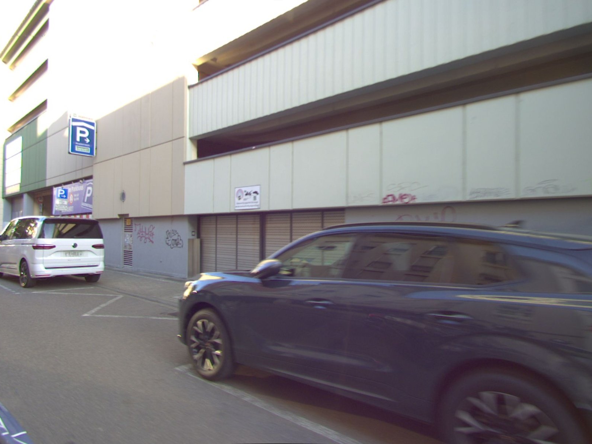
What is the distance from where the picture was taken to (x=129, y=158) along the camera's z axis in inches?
549

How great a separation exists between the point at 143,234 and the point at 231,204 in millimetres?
5285

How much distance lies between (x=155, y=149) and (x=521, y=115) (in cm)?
1085

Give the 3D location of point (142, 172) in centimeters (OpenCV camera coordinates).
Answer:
(-560, -175, 1326)

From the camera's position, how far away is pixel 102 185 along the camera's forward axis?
15544 millimetres

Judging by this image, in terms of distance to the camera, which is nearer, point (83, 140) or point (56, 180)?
point (83, 140)

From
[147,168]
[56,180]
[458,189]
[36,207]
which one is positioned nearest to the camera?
[458,189]

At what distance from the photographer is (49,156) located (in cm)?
2069

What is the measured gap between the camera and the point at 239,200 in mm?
9767

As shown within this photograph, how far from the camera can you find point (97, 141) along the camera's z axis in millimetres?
15981

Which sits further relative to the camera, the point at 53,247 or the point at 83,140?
the point at 83,140

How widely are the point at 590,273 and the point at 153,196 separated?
12.5 meters

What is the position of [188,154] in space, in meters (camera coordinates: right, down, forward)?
(-3.44, -2.10, 11.65)

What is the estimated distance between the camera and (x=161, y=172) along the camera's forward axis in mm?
12361

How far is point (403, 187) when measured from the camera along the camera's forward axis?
6848 mm

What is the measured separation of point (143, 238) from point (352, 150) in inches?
359

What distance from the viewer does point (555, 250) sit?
7.20ft

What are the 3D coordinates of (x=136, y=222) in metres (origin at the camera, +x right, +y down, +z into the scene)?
(-6.03, 0.01, 13.73)

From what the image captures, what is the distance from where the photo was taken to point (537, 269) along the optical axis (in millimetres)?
2193

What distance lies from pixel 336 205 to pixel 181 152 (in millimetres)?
6112

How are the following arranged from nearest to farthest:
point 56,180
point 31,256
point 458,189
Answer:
point 458,189 → point 31,256 → point 56,180

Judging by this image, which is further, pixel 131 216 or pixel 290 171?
pixel 131 216

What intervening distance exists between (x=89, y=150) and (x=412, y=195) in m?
14.6
